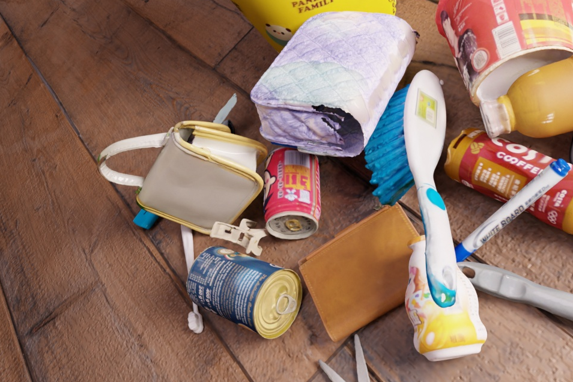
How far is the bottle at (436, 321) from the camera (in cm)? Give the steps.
Opposite edges: (423, 235), (451, 359)
Real span across the view ≈ 11.4 cm
Span in pixels = √((451 - 423)² + (359 - 235)²) = 127 px
Focal length ≈ 550 px
Distance from the camera = focal length · real span / span in pixels = 550 · 11.4 / 127 = 49.4 cm
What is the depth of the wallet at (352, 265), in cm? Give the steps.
Opposite edges: (312, 298), (419, 234)
Real span across the view ≈ 13.1 cm
Span in pixels = √((419 - 312)² + (298 - 234)²) = 125 px
Distance from the camera = focal length · real span / span in pixels = 550 · 13.1 / 125 = 57.6 cm
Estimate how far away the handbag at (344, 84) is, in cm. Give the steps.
Opposite edges: (373, 12), (299, 150)
Real span across the view ≈ 17.4 cm
Span in pixels = √((373 - 299)² + (150 - 12)²) = 157 px
Distance from the camera = focal length · real span / span in pixels = 550 · 17.4 / 157 = 61.0 cm
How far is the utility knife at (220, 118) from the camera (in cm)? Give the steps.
Opposite edges: (237, 98), (137, 225)
Real span across the view ≈ 23.0 cm
Span in pixels = √((237 - 137)² + (225 - 98)²) = 162 px
Distance from the camera = focal length · real span / span in pixels = 550 · 23.0 / 162 = 78.1 cm
